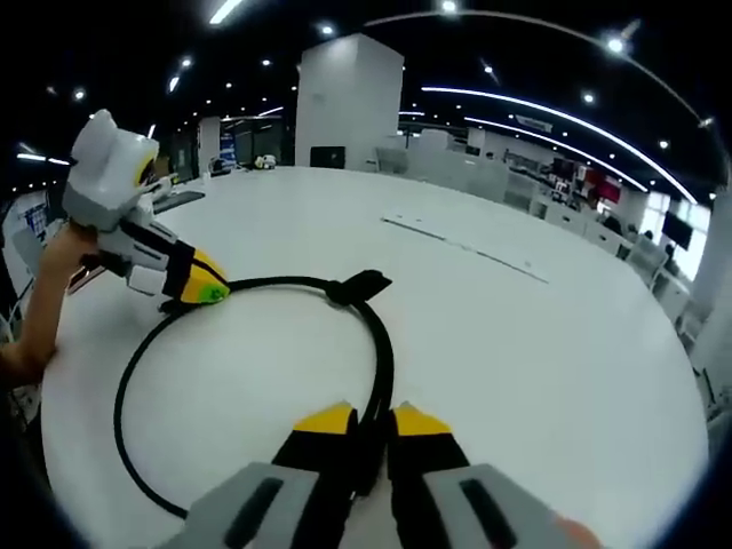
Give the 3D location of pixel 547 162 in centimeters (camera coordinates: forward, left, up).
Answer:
(429.3, -461.0, 329.9)

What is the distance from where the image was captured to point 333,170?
1.054m

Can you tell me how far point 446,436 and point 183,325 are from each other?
20.5 cm

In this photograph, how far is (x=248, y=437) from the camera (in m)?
0.098

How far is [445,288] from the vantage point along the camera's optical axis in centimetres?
23.5

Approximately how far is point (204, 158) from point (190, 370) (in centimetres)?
639.2

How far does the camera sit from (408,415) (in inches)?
3.65

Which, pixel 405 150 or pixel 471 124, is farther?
pixel 471 124

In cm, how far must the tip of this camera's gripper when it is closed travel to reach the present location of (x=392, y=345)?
4.2

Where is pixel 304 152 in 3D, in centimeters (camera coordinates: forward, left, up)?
(268.2, 83.0, 178.9)

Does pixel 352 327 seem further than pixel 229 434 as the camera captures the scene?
Yes

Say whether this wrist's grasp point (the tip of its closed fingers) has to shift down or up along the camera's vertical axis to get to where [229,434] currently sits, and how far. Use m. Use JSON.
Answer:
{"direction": "down", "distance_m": 0.022}

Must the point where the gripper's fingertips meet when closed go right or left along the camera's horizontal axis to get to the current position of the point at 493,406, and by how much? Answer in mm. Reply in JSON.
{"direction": "right", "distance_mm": 67}

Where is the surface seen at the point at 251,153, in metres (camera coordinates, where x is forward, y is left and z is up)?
(4.481, 2.750, 3.195)

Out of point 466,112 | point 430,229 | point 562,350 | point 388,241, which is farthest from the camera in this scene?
point 466,112

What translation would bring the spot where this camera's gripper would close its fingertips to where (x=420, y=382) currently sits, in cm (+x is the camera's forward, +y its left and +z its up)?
(1.3, -2.1, -0.2)

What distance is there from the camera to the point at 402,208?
485mm

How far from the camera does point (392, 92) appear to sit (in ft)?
7.834

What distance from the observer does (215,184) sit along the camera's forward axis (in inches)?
31.55

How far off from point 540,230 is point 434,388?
0.628 meters

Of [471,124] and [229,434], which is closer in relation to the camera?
[229,434]

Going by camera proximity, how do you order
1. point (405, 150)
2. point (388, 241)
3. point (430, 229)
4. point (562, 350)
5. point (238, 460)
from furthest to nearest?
1. point (405, 150)
2. point (430, 229)
3. point (388, 241)
4. point (562, 350)
5. point (238, 460)

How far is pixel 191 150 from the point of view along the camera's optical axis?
3791 millimetres

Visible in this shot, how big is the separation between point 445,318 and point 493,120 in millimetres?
6731

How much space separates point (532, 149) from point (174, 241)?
709.4 cm

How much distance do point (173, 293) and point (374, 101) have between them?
320.2 cm

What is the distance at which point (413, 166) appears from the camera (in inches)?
40.19
